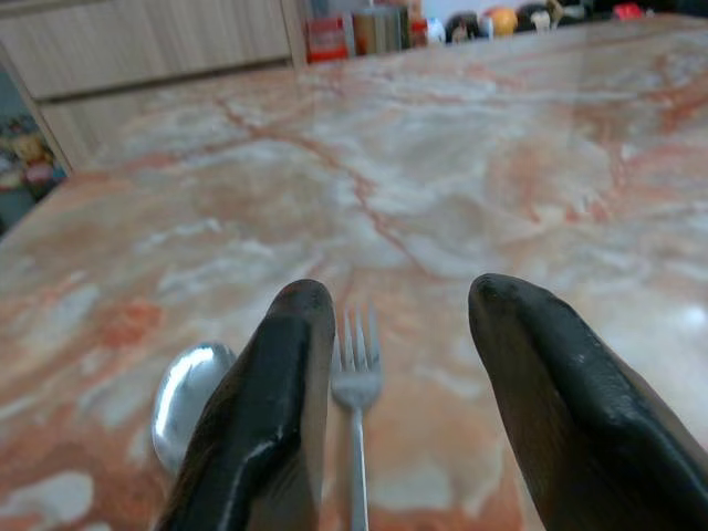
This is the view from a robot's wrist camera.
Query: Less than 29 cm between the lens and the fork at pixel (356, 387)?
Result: Yes
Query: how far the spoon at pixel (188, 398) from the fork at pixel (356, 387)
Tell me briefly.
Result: distance from the spoon at pixel (188, 398) to the fork at pixel (356, 387) is roughly 7 cm
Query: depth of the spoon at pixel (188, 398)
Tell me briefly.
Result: The range from the camera to the spoon at pixel (188, 398) is 18 cm.
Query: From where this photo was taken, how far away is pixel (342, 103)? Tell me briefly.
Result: The camera is separated from pixel (342, 103) by 55 cm.
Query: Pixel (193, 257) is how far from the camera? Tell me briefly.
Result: The camera sees pixel (193, 257) at a depth of 30 cm.
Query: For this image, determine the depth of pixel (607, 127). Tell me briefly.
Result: Pixel (607, 127) lies at roughly 39 cm from the camera.
